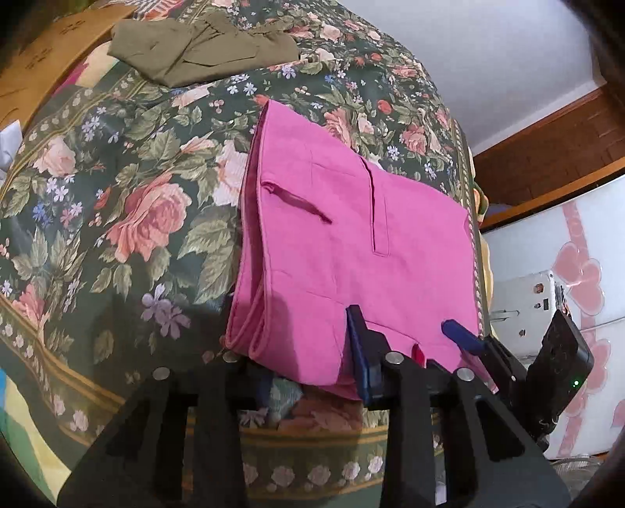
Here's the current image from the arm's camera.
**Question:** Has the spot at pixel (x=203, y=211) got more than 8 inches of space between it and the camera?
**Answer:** no

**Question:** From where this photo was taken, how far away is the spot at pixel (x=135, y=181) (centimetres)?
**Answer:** 12.7 centimetres

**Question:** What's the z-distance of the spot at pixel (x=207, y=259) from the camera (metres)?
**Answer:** 0.115 metres

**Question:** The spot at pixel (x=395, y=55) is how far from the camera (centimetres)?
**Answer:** 42.9 centimetres

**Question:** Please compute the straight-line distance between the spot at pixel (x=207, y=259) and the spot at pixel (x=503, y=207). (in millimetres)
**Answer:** 1897 millimetres

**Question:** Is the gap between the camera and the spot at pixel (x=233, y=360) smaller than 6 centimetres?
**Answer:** no

